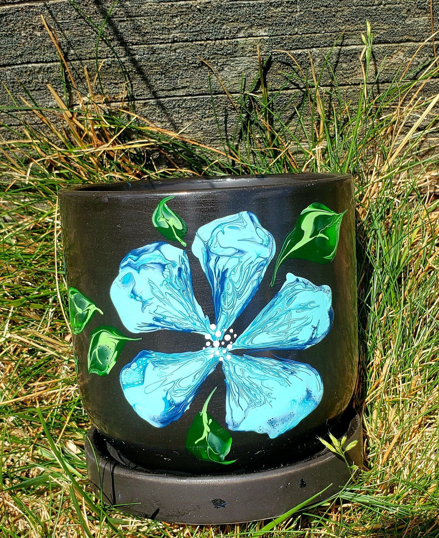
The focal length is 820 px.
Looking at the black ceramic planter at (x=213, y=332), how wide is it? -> Roughly 5.6 inches
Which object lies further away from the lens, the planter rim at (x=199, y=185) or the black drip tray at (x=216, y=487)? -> The planter rim
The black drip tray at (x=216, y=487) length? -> Roughly 4.2 inches
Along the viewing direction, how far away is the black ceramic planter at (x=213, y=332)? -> Roughly 13.1 inches
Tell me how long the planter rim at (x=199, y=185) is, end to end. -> Roughly 5.8 inches
